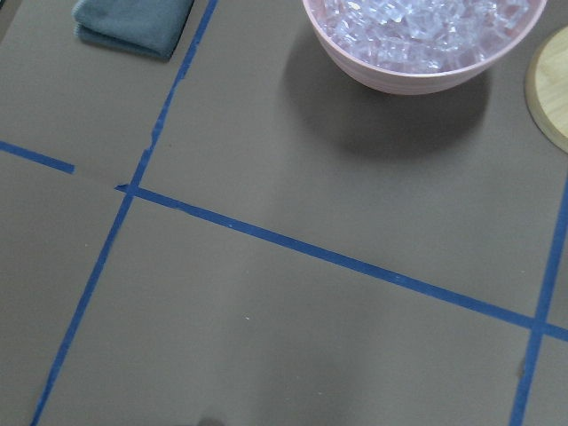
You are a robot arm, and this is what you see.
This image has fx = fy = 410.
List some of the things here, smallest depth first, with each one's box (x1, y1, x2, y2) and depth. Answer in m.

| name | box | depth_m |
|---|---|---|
| pink bowl | [303, 0, 547, 95] | 0.344 |
| round wooden board | [525, 27, 568, 153] | 0.384 |
| blue-gray folded cloth | [72, 0, 193, 59] | 0.443 |

